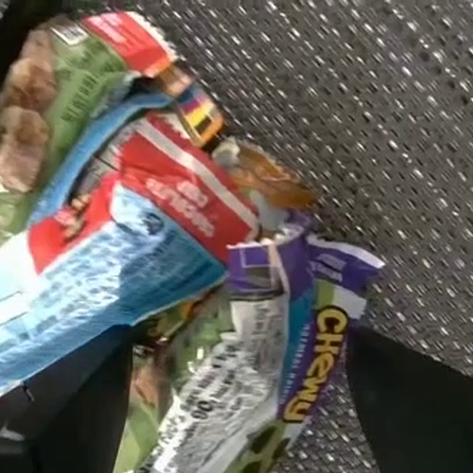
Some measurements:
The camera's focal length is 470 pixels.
(1) Which word, right or left, makes 'the blue-and-red bar at pixel (x=51, y=290) is not to the ___ of the gripper' true from the camera's view?
Solution: right
(2) In pixel coordinates, is x of the blue-and-red bar at pixel (x=51, y=290) minus x of the purple-and-white bar at pixel (x=287, y=362) negative or positive?
Solution: negative
(3) Turn the image a quarter turn anticlockwise: which of the purple-and-white bar at pixel (x=287, y=362) or the blue-and-red bar at pixel (x=51, y=290) is then nearer the left-hand edge?
Solution: the blue-and-red bar
(4) When handing tools across in bottom-to-top image order, which of the purple-and-white bar at pixel (x=287, y=362) or the blue-and-red bar at pixel (x=51, y=290) passes over first?
Solution: the purple-and-white bar
